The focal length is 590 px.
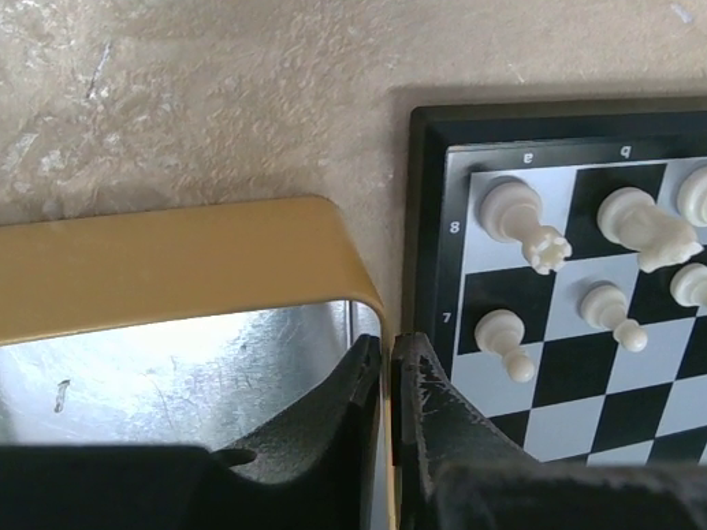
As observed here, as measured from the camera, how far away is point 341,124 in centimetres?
16.0

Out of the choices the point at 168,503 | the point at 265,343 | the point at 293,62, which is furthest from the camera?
the point at 265,343

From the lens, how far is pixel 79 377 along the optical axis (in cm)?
18.0

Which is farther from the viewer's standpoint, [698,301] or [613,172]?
[698,301]

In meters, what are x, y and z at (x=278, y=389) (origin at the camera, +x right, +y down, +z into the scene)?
(-0.023, 0.040, 0.195)

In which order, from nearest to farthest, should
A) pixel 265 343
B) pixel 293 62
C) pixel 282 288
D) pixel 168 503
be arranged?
pixel 168 503
pixel 282 288
pixel 293 62
pixel 265 343

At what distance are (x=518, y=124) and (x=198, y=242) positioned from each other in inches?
3.44

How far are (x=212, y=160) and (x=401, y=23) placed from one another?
6.1 centimetres

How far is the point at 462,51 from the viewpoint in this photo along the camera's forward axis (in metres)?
0.15

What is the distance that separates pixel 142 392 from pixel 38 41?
0.333 ft

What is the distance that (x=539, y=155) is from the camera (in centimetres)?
15.7

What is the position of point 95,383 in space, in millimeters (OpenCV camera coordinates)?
(-74, 34, 182)

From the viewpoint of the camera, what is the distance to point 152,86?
0.15 m

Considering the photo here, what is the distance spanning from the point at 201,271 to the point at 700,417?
0.22 meters

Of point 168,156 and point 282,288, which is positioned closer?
point 282,288

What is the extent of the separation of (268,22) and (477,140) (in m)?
0.06

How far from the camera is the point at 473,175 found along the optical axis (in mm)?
156

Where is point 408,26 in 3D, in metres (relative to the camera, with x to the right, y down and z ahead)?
(0.014, -0.062, 0.149)

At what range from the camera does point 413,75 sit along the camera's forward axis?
0.513 ft

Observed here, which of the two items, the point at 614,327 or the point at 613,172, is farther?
the point at 614,327

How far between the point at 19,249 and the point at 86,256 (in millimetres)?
17

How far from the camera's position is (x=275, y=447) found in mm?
79

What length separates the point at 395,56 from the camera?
0.15m
